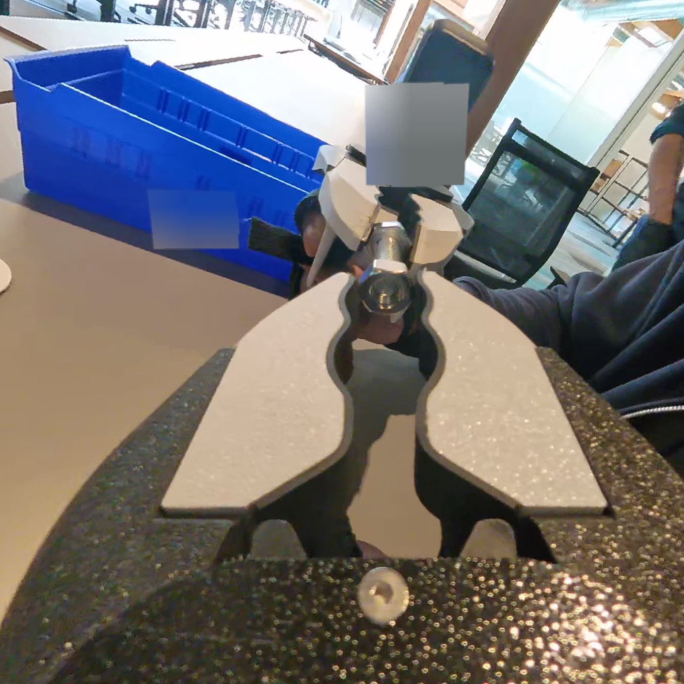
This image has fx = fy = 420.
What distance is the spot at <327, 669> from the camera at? ~5 centimetres
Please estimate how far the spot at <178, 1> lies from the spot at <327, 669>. ~581 centimetres
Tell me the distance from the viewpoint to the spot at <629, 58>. ~277 centimetres
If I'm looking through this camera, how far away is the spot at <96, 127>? ~34 centimetres
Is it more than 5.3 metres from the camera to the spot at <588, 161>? Nope
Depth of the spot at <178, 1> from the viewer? ~431 centimetres
